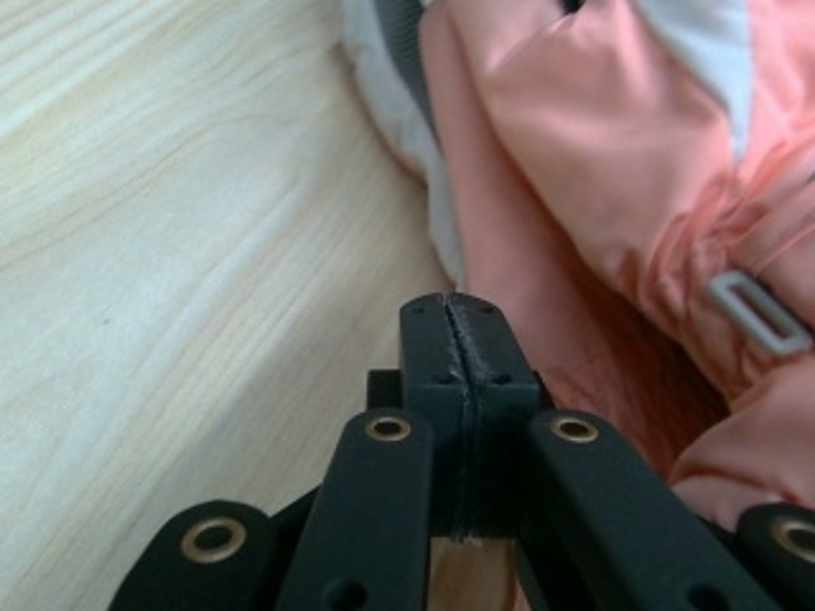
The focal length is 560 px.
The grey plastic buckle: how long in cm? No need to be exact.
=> 2
